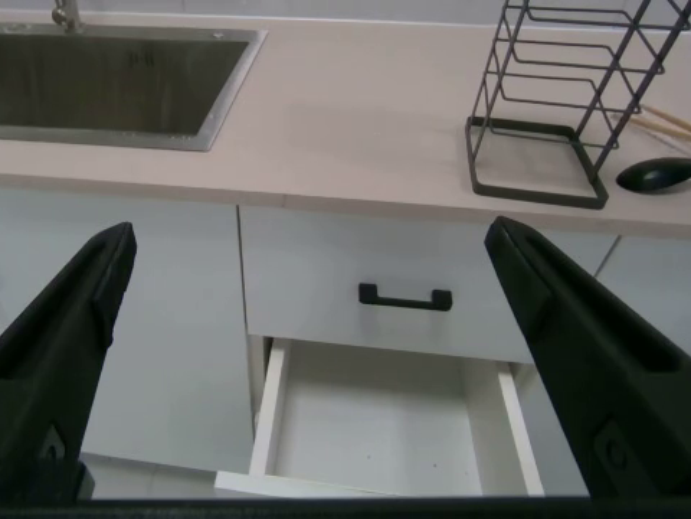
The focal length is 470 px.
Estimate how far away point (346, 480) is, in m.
0.635
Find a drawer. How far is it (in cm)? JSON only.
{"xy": [386, 423], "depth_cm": 69.7}
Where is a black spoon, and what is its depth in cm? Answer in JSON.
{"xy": [658, 173], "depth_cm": 44.1}
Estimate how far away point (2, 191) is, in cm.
48.9
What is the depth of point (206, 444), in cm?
79.7
